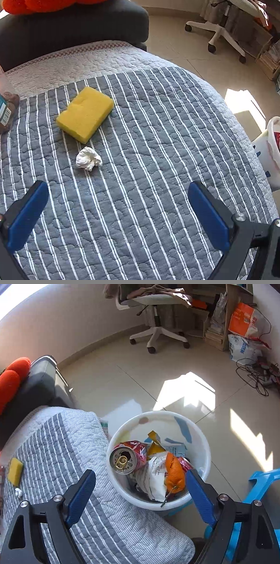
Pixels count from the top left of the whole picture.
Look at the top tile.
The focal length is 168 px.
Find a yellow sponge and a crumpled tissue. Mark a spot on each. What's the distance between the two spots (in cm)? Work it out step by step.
Yellow sponge: pixel (84, 114), depth ≈ 24.4 cm
Crumpled tissue: pixel (88, 158), depth ≈ 22.9 cm
Gap in the image plane ≈ 6.4 cm
Depth gap = 24.4 − 22.9 = 1.5 cm
Distance = √(gap in the image plane² + depth gap²) = √(6.4² + 1.5²) = 6.6 cm
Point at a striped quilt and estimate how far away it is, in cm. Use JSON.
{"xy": [165, 141], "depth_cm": 25.9}
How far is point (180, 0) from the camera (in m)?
1.04
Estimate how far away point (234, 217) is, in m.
0.06
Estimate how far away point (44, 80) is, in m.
0.31
